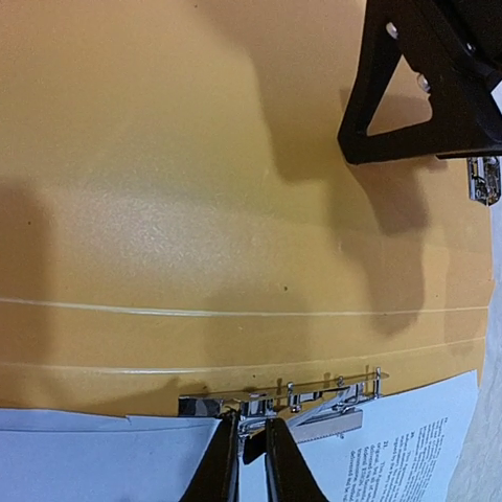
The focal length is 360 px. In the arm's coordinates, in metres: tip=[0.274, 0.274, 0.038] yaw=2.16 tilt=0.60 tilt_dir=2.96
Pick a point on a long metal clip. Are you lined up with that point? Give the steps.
Long metal clip: at (276, 403)
Going straight down, the gripper lands at: (217, 399)
Gap right in the picture ≈ 0.023 m
Gap up in the picture ≈ -0.006 m
Picture right, in the arm's axes = (cos(yaw), sin(yaw)) = (cos(2.16), sin(2.16)) = (-0.556, 0.831)
Picture up, in the arm's axes = (-sin(yaw), cos(yaw)) = (-0.831, -0.556)
Move = gap right · picture right + gap up · picture up = 0.023 · (-0.556, 0.831) + (-0.006) · (-0.831, -0.556) = (-0.008, 0.022) m
Goal = tip + move = (0.274, 0.274) + (-0.008, 0.022) = (0.266, 0.296) m
Length of the move = √((-0.008)² + 0.022²) = 0.023 m
Lined up (within 0.02 m)? 0.023 ≥ 0.02, so no
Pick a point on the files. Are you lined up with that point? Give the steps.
Files: at (67, 454)
Going straight down, the gripper lands at: (217, 399)
Gap right in the picture ≈ -0.054 m
Gap up in the picture ≈ -0.014 m
Picture right, in the arm's axes = (cos(yaw), sin(yaw)) = (cos(2.16), sin(2.16)) = (-0.556, 0.831)
Picture up, in the arm's axes = (-sin(yaw), cos(yaw)) = (-0.831, -0.556)
Move = gap right · picture right + gap up · picture up = -0.054 · (-0.556, 0.831) + (-0.014) · (-0.831, -0.556) = (0.042, -0.037) m
Goal = tip + move = (0.274, 0.274) + (0.042, -0.037) = (0.316, 0.237) m
Length of the move = √(0.042² + (-0.037)²) = 0.056 m
Lined up (within 0.02 m)? 0.056 ≥ 0.02, so no
